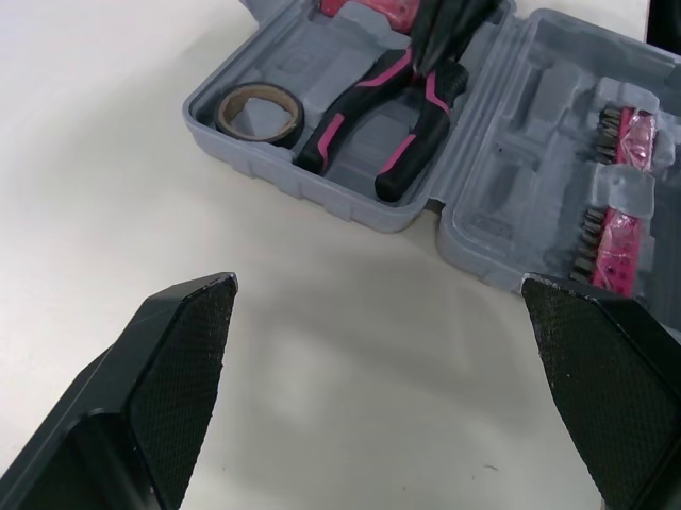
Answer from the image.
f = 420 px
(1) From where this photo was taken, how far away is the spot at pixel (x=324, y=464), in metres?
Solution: 0.144 metres.
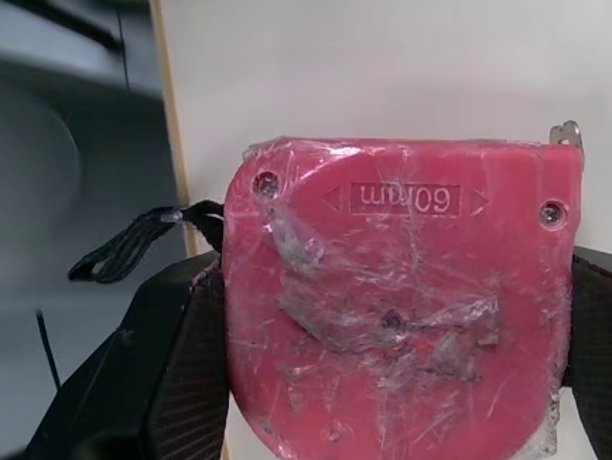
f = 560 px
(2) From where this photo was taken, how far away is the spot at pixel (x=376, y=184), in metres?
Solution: 0.083 metres.
